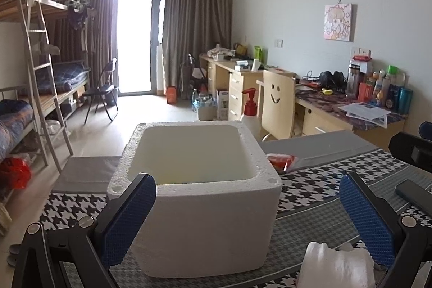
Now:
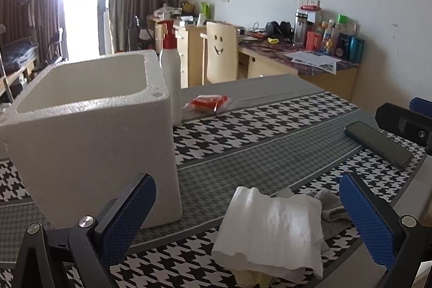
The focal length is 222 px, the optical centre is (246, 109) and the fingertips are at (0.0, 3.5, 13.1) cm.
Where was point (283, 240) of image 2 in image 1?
[348, 285]
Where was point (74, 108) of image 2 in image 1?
[201, 189]
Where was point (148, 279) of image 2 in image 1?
out of view
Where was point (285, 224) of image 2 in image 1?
[348, 272]
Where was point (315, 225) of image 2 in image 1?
[369, 273]
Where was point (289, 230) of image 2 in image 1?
[351, 277]
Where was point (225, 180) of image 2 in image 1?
[297, 235]
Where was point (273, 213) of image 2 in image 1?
[339, 263]
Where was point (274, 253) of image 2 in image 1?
out of view
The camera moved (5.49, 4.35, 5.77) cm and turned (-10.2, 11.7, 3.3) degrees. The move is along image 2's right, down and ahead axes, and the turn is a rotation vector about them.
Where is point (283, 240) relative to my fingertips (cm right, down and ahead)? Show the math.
Same point in image 1: (348, 285)
Lens distortion: too large to triangulate
Estimated depth ≈ 18.3 cm
Right of the camera ≈ 3.5 cm
Down from the camera ≈ 12.5 cm
Offset = (right, down, depth) - fingertips = (3.5, 12.5, 18.3) - (0.0, 3.5, 13.1) = (3.5, 9.0, 5.2) cm
Would the fingertips close on that exact spot? no
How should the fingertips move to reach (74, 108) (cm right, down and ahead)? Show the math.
Same point in image 1: (201, 189)
Lens distortion: too large to triangulate
Estimated depth ≈ 13.3 cm
Right of the camera ≈ -13.2 cm
Down from the camera ≈ -0.1 cm
Offset = (right, down, depth) - fingertips = (-13.2, -0.1, 13.3) - (0.0, 3.5, 13.1) = (-13.2, -3.6, 0.2) cm
Would the fingertips close on that exact spot? no
